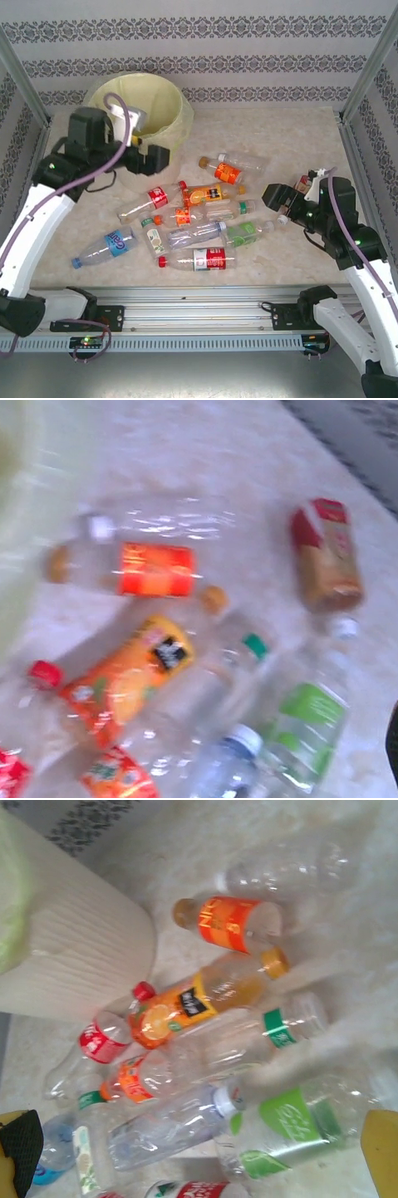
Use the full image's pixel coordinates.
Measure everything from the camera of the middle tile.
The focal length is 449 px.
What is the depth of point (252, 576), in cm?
56.3
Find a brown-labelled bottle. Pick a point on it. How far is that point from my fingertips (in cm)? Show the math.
Where the fingertips would meet: pixel (165, 717), depth ≈ 9.4 cm
Brown-labelled bottle: pixel (325, 557), depth ≈ 53.6 cm
Forward = object depth - fingertip depth = 53.6 - 9.4 = 44.2 cm
Right of the fingertips ≈ 19.6 cm
Down from the fingertips ≈ -3.0 cm
Distance = √(forward² + right² + down²) = √(44.2² + 19.6² + (-3.0)²) = 48.4 cm
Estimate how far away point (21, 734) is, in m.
0.39
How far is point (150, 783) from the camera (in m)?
0.35
